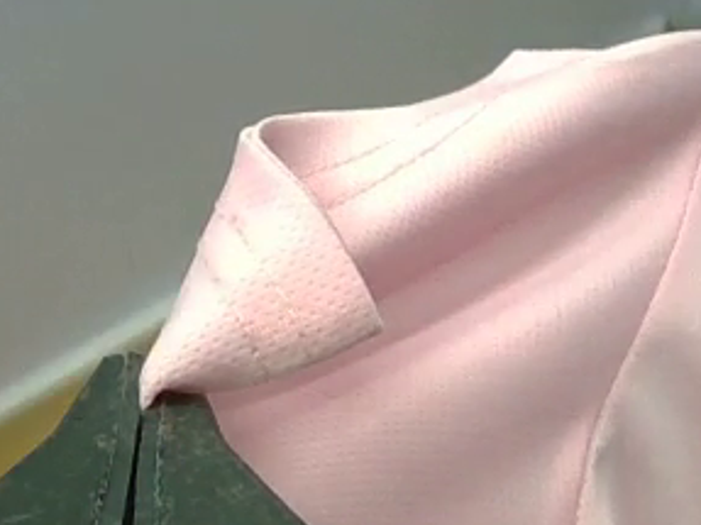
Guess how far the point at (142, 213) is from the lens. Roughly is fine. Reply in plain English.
Depth: 80 centimeters.

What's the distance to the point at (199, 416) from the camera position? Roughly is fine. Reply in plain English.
Its depth is about 11 centimeters.

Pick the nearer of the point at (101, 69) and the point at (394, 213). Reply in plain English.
Closer: the point at (394, 213)

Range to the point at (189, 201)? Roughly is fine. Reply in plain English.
Its depth is about 82 centimeters.

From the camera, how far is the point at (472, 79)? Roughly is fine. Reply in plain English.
The depth is 96 centimeters.

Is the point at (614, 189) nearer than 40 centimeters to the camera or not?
yes

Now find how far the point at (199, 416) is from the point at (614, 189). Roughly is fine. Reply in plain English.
About 13 centimeters.

